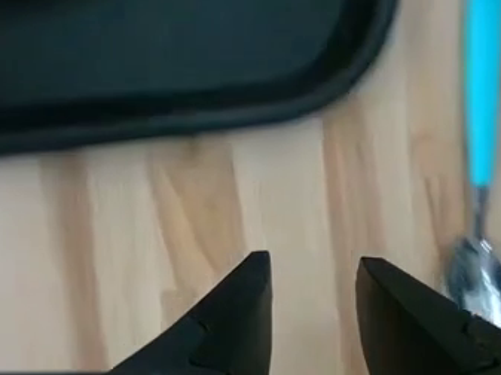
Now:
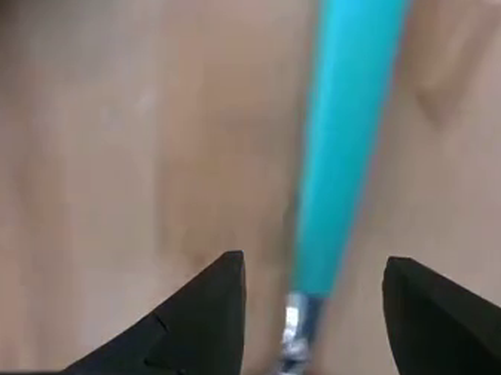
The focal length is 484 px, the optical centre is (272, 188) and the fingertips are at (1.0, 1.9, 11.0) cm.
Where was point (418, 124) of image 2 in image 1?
out of view
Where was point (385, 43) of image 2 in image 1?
[494, 76]
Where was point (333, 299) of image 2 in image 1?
[493, 186]
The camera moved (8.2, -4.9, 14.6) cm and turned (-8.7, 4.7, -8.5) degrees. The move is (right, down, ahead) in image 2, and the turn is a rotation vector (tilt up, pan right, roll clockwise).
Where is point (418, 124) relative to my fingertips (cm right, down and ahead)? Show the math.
In image 1: out of view, so can't triangulate
Depth ≈ 12.3 cm
Right of the camera = (x − centre x) × depth ÷ focal length = (418 − 272) × 12.3 ÷ 484 = 3.7 cm
Down from the camera = (y − centre y) × depth ÷ focal length = (124 − 188) × 12.3 ÷ 484 = -1.6 cm
From the fingertips = (right, down, depth) − fingertips = (3.7, -1.6, 12.3) − (1.0, 1.9, 11.0) = (2.7, -3.5, 1.3) cm
Would closing now pinch that exact spot? no
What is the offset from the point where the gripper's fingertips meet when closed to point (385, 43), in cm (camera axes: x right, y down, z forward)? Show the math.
In image 1: (494, 76)
Lens distortion: small
With the camera's turn undone = (494, 76) rotated by (8.7, -4.7, 8.5) degrees = (475, 33)
Shift in x = 475 − 385 = 90 px
Pixels from centre = 475 − 272 = 203 px
Depth = (focal length × move right − pixels from centre × move ahead) ÷ shift = (484 × 8.2 − 203 × 14.6) ÷ 90 = (3968.8 − 2963.8) ÷ 90 = 1005 ÷ 90 = 11.2 cm
Right of the camera = (x − centre x) × depth ÷ focal length = (385 − 272) × 11.2 ÷ 484 = 2.6 cm
Down from the camera = (y − centre y) × depth ÷ focal length = (43 − 188) × 11.2 ÷ 484 = -3.4 cm
From the fingertips = (right, down, depth) − fingertips = (2.6, -3.4, 11.2) − (1.0, 1.9, 11.0) = (1.6, -5.3, 0.2) cm
Would closing now pinch that exact spot? no
